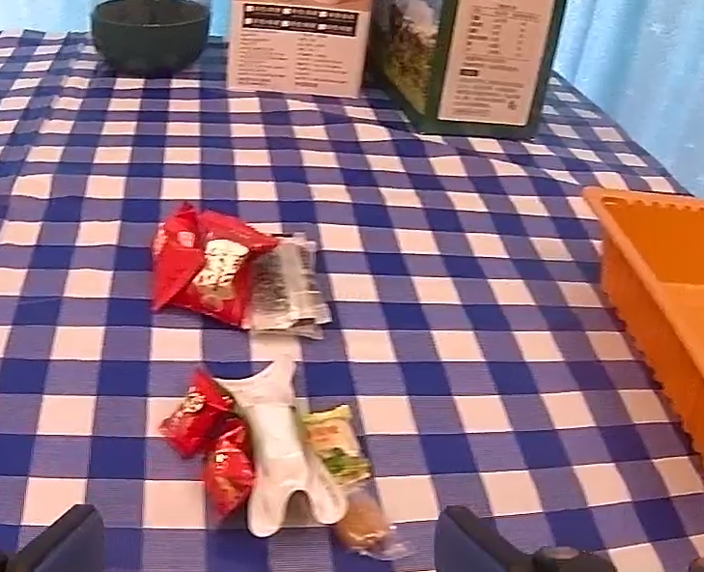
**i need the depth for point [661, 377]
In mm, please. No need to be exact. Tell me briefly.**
In camera coordinates, point [661, 377] has a depth of 434 millimetres.

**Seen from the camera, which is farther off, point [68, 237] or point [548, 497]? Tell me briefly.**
Between point [68, 237] and point [548, 497], the object deeper in the scene is point [68, 237].

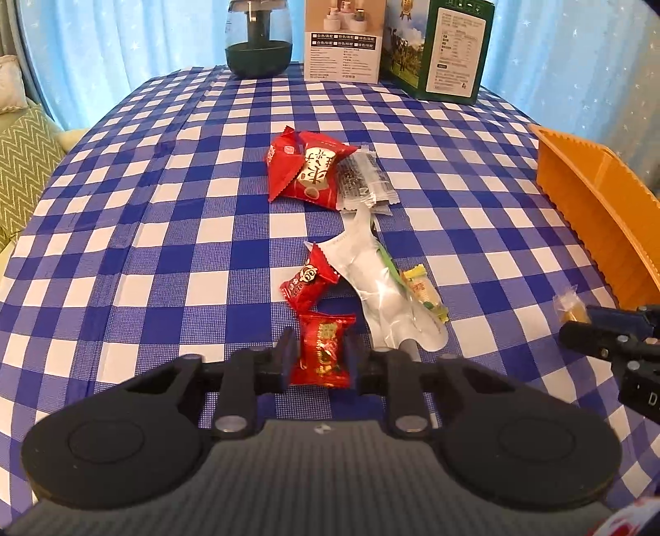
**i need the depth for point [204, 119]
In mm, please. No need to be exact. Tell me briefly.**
In camera coordinates, point [204, 119] has a depth of 352 millimetres.

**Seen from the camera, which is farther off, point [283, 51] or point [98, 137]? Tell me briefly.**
Between point [283, 51] and point [98, 137], the object deeper in the scene is point [283, 51].

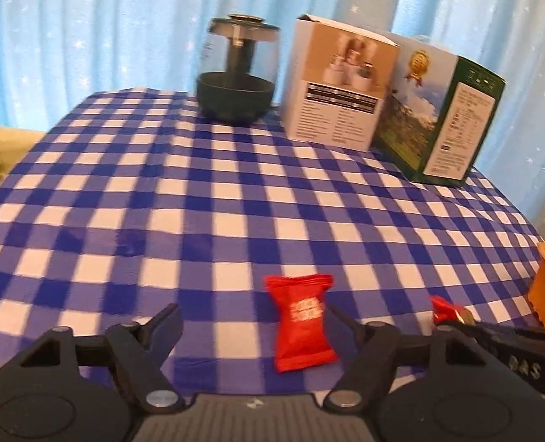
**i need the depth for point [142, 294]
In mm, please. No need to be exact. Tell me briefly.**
In camera coordinates, point [142, 294] has a depth of 204 millimetres.

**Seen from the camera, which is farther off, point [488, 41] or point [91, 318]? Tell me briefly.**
Between point [488, 41] and point [91, 318], the object deeper in the scene is point [488, 41].

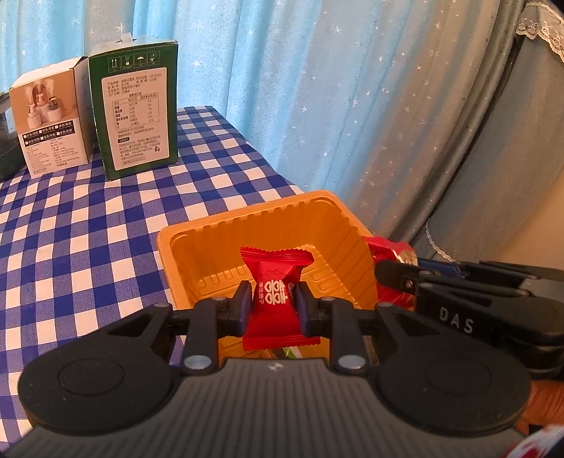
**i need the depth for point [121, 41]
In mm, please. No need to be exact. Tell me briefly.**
In camera coordinates, point [121, 41] has a depth of 323 millimetres.

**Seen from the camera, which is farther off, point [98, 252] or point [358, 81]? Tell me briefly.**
Between point [98, 252] and point [358, 81], the object deeper in the scene is point [358, 81].

